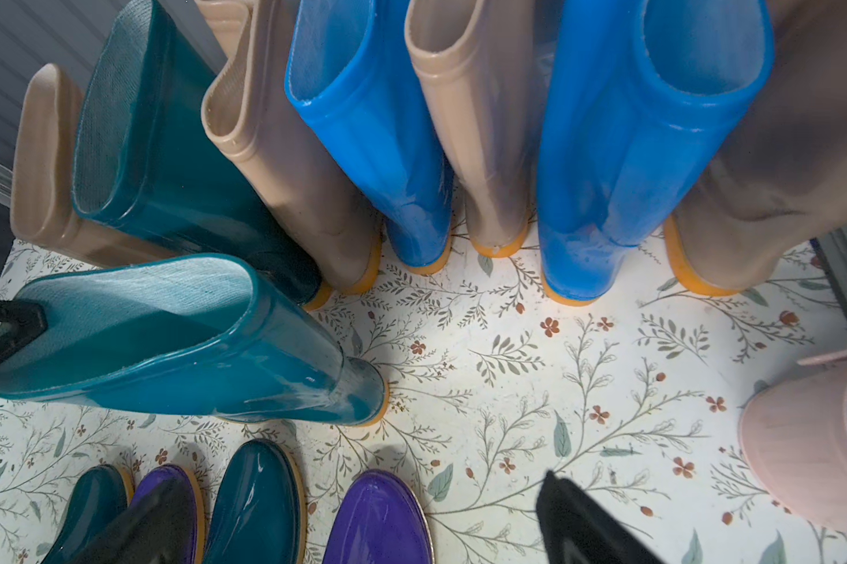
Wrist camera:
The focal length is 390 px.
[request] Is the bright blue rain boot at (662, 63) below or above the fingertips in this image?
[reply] above
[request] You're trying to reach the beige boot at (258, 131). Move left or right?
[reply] left
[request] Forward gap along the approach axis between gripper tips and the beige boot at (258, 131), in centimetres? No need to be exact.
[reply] 17 cm
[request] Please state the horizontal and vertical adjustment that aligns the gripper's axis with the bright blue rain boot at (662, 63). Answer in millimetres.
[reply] right by 104 mm / up by 90 mm
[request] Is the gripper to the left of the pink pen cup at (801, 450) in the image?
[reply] yes
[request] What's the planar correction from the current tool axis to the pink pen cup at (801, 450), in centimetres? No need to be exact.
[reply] right by 26 cm / down by 10 cm
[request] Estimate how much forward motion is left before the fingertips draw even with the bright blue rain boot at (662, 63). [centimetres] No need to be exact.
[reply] 10 cm
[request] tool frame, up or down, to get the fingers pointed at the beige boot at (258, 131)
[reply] up
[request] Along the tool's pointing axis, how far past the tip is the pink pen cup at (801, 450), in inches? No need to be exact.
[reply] 4 in
